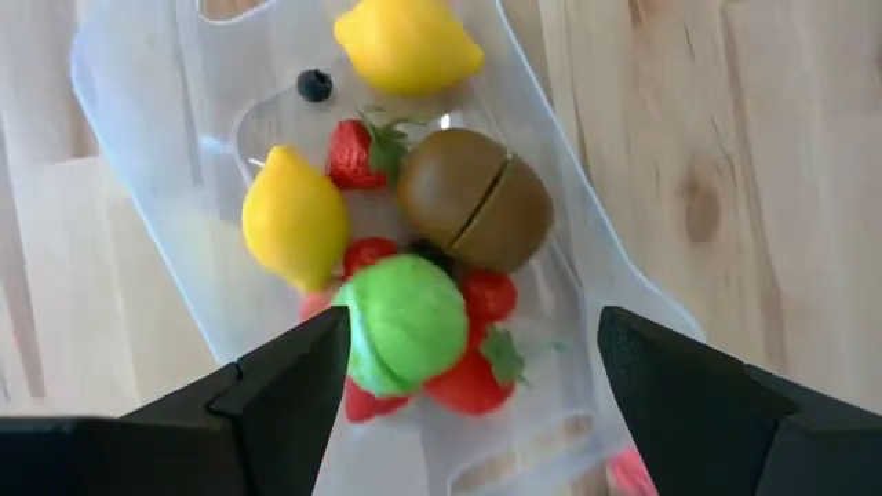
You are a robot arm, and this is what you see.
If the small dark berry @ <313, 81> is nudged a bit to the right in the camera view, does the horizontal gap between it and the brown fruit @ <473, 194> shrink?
yes
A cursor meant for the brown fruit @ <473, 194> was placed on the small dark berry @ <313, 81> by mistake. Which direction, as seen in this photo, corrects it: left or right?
right
